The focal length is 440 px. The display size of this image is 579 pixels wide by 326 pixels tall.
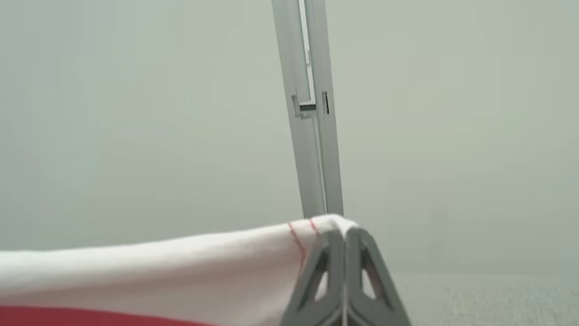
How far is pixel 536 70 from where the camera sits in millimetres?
603

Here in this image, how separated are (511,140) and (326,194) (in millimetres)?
306

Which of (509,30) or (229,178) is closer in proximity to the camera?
(509,30)

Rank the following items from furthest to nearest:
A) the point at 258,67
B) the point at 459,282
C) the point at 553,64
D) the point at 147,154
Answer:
the point at 147,154, the point at 258,67, the point at 553,64, the point at 459,282

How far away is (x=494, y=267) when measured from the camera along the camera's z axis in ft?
2.34

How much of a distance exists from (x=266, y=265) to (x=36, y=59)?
0.86 meters

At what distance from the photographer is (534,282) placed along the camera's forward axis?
15.88 inches

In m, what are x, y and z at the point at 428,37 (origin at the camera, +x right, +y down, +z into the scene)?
(0.197, -0.177, 0.635)

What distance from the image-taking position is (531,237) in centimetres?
67.6

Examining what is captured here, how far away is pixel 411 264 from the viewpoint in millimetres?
754

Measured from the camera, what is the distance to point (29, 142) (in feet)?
2.95

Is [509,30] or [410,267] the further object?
[410,267]

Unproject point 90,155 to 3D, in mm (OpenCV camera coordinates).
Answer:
(-369, -12, 866)

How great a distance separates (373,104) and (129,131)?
1.423ft

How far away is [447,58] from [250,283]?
58.8 cm

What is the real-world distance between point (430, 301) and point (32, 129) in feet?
2.65

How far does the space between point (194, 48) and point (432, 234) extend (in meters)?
0.49

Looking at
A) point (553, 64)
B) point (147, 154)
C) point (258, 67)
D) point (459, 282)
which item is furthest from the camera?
point (147, 154)

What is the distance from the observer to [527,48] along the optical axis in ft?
1.96

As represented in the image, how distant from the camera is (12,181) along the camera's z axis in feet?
3.11

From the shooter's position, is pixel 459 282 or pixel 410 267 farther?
pixel 410 267

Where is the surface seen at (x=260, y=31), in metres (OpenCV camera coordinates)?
(-0.041, -0.195, 0.696)

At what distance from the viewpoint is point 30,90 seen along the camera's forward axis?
85.7 centimetres
